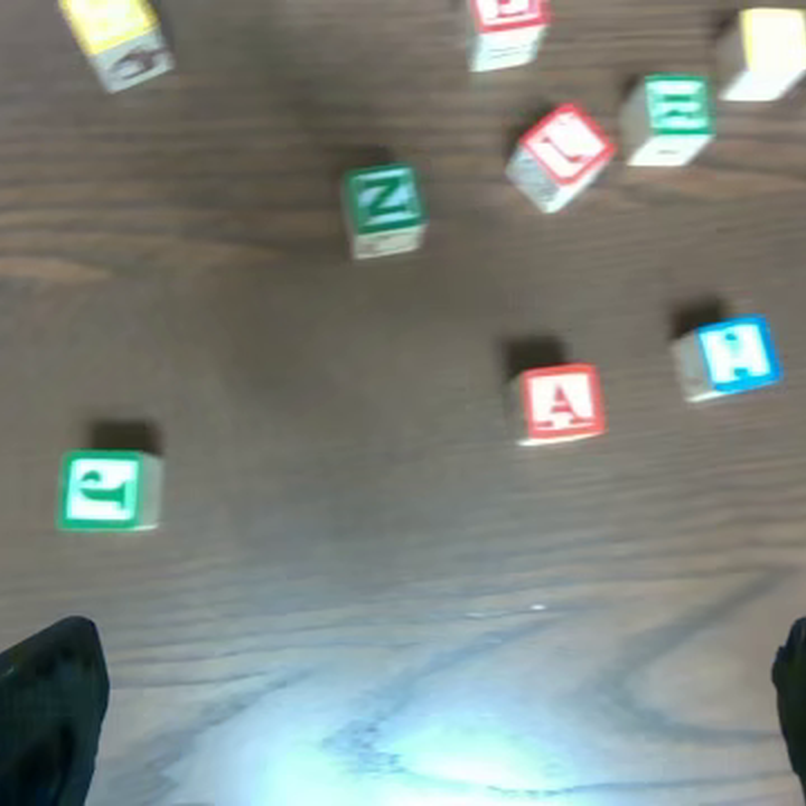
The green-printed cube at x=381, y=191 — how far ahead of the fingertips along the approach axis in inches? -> 9.6 inches
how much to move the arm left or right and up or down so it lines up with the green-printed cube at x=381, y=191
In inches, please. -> left 0.9 inches / up 0.7 inches
